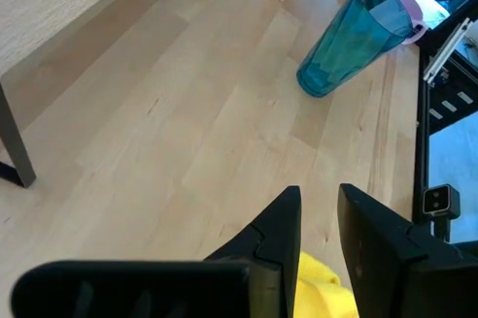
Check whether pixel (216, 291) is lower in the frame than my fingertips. Yep
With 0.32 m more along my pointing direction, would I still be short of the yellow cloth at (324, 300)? Nope
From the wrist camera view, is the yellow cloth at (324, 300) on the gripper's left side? Nope
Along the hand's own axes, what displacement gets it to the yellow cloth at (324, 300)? Right by 0.031 m / down by 0.197 m / forward by 0.146 m
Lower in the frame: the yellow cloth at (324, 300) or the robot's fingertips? The yellow cloth at (324, 300)
